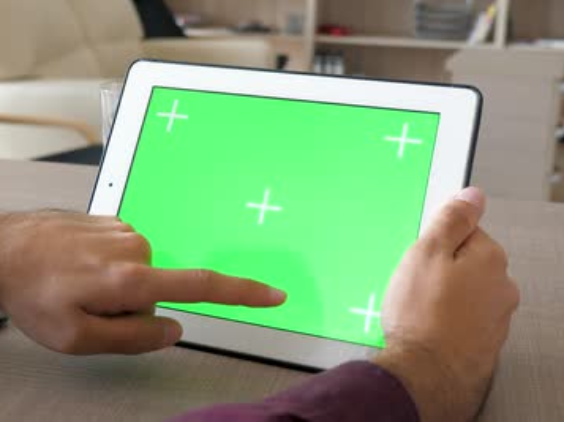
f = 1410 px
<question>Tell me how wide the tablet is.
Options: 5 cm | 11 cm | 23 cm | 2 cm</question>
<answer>23 cm</answer>
